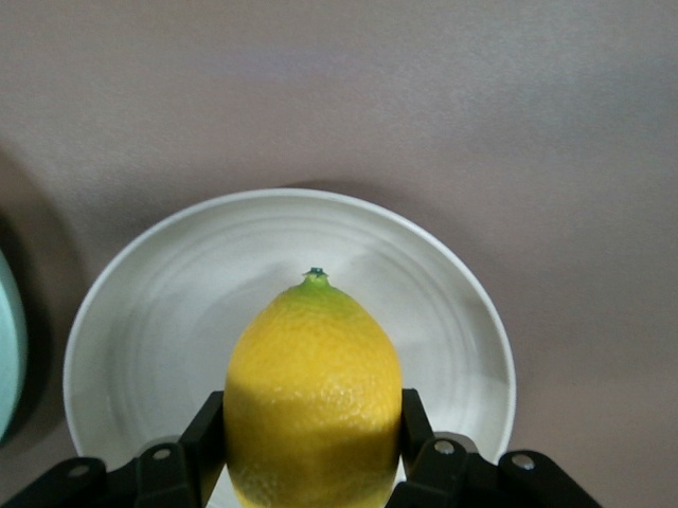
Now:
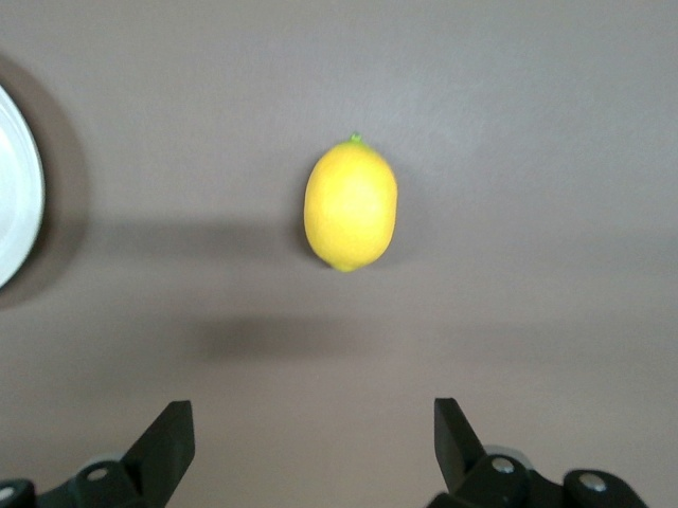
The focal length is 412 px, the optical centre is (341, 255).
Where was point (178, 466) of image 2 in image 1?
on the gripper
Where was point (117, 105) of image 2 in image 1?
[567, 223]
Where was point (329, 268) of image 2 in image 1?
out of view
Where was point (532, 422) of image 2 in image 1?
out of view
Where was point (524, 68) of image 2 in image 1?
out of view
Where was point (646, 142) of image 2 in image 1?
out of view
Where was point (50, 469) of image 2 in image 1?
out of view
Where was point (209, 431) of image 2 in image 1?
out of view
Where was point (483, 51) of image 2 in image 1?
out of view
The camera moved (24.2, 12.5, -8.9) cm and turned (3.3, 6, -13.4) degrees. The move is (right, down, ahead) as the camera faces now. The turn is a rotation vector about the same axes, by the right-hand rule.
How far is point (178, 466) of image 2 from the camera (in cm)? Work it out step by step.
Same point in image 1: it moves with the camera, so can't triangulate
Depth ≈ 13.5 cm
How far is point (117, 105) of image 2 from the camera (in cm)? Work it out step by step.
Same point in image 1: (567, 223)
Lens distortion: small
Corrected for the turn = (567, 223) rotated by (-3.3, -6, 13.4) degrees = (513, 293)
Parallax in x = 513 − 117 = 396 px
Pixels from centre = 513 − 341 = 172 px
Depth = (focal length × move right − pixels from centre × move ahead) / parallax = (412 × 24.2 − 172 × (-8.9)) / 396 = (9970.4 − (-1530.8)) / 396 = 11501.2 / 396 = 29.0 cm
